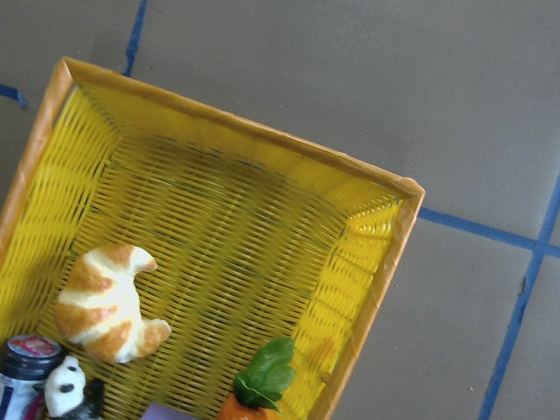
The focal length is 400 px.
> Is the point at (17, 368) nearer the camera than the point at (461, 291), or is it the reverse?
the point at (17, 368)
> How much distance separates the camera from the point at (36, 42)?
0.361 m
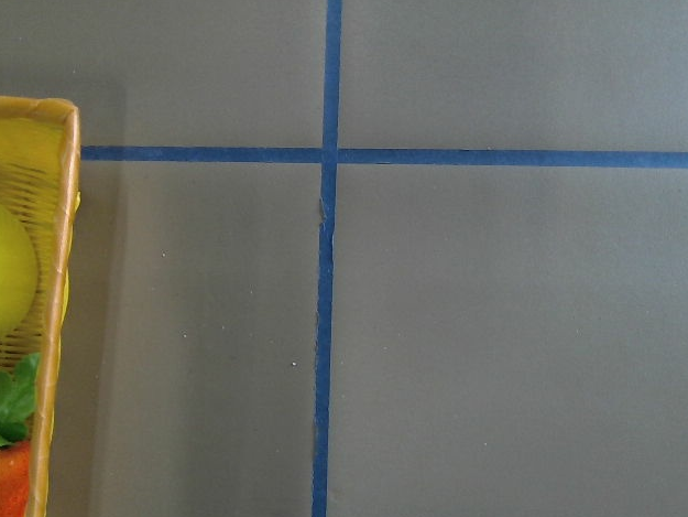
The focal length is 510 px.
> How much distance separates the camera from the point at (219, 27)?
0.346 m
